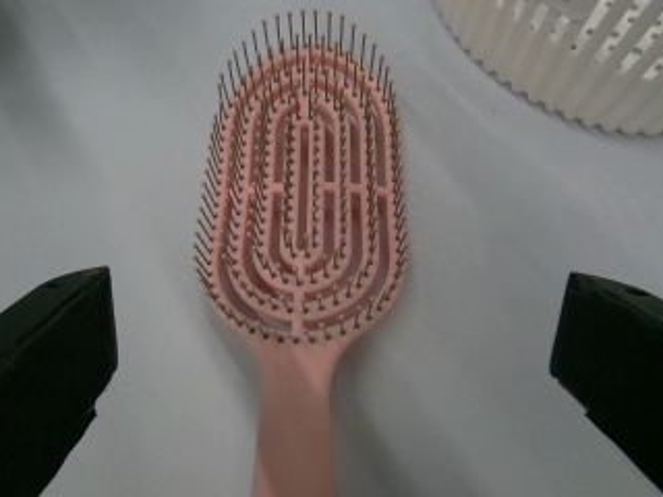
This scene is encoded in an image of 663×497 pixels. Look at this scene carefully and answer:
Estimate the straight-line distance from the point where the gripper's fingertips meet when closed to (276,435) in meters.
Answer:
0.048

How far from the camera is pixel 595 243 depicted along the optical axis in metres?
0.168

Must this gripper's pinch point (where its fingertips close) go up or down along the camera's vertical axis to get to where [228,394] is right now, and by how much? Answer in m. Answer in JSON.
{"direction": "down", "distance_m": 0.043}

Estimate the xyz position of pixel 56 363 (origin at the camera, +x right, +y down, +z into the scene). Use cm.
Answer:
(-4.2, 1.8, 6.4)

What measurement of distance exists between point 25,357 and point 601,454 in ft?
0.515

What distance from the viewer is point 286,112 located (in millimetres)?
173

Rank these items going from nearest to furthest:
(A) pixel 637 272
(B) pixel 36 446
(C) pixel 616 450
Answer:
(B) pixel 36 446, (C) pixel 616 450, (A) pixel 637 272

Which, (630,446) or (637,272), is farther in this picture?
(637,272)

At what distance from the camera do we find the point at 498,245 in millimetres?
168

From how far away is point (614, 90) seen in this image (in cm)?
16.2

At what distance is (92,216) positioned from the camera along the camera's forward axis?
0.571ft

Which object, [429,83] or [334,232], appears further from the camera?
[429,83]

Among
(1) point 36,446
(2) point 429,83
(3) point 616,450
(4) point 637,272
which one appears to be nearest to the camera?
(1) point 36,446

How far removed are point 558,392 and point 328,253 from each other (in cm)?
8.5

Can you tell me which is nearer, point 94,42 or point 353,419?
point 353,419

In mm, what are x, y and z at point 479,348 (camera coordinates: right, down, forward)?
(49, 33, 155)

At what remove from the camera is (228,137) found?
17.5 cm

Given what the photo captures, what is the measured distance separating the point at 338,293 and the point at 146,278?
0.075 metres

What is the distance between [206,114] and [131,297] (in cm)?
8.4

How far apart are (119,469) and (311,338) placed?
0.255 feet

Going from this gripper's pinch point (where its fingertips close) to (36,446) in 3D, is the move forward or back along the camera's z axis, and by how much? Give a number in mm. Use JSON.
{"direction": "back", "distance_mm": 53}

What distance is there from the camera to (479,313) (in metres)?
0.159

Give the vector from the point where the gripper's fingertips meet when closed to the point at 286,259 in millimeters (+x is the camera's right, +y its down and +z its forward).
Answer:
(-13, -3, 38)

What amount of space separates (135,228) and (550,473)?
0.164 m

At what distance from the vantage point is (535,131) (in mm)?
185

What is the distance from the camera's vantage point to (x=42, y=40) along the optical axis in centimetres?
20.9

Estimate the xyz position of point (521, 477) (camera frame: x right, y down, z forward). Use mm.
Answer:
(57, 69, 141)
